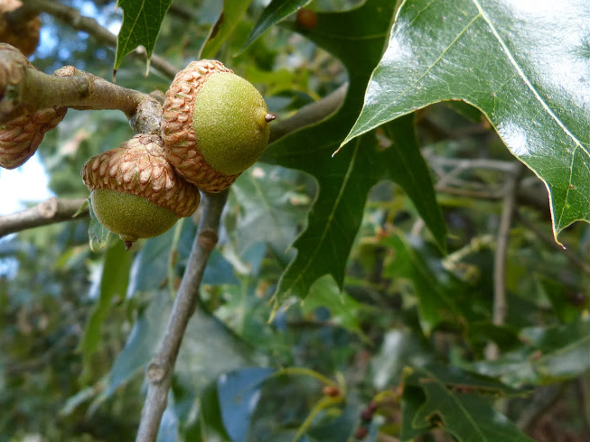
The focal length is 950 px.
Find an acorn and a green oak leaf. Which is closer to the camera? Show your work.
Acorn: pixel (213, 124), depth ≈ 12.3 cm
Green oak leaf: pixel (357, 155), depth ≈ 16.3 cm
Comparison: 12.3 < 16.3
Answer: acorn
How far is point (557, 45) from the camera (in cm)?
12.1
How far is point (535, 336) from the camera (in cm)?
19.4
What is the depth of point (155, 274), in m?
0.188
